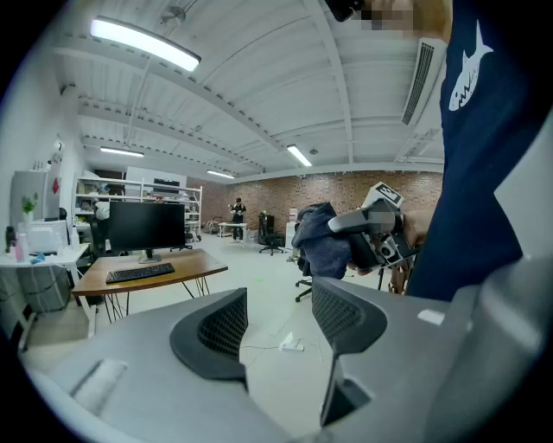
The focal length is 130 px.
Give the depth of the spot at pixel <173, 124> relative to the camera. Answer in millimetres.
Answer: 1924 mm.
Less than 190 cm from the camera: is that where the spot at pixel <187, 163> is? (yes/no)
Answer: No.
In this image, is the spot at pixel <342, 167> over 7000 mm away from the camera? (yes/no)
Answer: No.
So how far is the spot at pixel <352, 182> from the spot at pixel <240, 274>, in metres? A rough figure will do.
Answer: 3.73 m.
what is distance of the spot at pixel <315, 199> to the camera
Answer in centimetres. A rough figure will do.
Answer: 395 cm.
